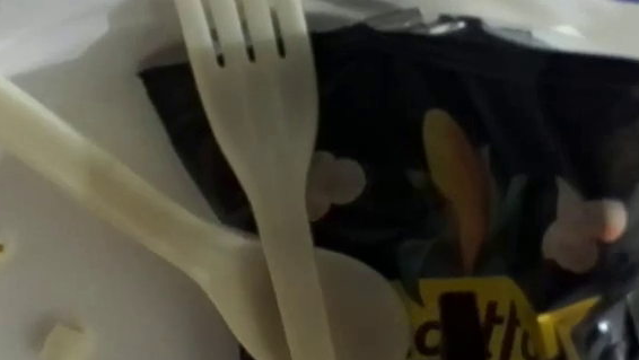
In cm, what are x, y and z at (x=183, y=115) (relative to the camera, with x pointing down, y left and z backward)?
(-1.4, 3.0, -19.5)

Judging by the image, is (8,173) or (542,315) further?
(8,173)

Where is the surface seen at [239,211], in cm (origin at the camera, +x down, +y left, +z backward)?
(0.8, 1.8, -19.4)

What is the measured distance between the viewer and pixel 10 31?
0.572ft

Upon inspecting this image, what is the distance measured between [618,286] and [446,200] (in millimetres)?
39

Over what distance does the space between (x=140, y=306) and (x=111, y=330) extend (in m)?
0.011

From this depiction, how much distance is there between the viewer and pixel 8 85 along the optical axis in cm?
17.6

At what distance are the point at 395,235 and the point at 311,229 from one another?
20 mm

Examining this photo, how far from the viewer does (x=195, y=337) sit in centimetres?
22.7

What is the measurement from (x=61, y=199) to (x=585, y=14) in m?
0.132

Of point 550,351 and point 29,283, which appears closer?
point 550,351

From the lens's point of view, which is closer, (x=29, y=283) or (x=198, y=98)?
(x=198, y=98)

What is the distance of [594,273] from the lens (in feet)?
0.510

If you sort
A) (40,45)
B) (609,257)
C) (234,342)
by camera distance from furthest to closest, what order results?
(234,342), (40,45), (609,257)

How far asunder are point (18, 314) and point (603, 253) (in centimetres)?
14.9

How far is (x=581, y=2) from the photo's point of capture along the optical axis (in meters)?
0.193

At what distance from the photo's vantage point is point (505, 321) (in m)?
0.168

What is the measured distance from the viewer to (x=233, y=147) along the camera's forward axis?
0.593 ft

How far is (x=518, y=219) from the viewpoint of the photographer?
160 millimetres

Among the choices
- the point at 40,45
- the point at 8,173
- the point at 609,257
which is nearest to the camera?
the point at 609,257

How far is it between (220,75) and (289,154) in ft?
0.070

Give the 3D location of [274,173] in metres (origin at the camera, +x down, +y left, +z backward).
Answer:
(-0.001, 0.009, -0.181)

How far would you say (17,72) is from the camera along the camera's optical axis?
0.599 feet
